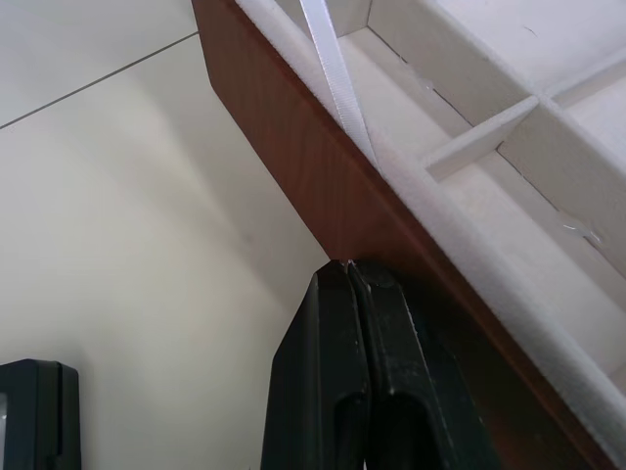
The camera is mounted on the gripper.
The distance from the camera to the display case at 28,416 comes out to 9 centimeters.
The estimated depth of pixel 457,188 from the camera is 14 centimeters.
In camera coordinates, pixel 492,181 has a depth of 14 centimeters.
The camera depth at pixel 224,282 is 13 centimeters.
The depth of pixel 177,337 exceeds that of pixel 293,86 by 3 centimeters.
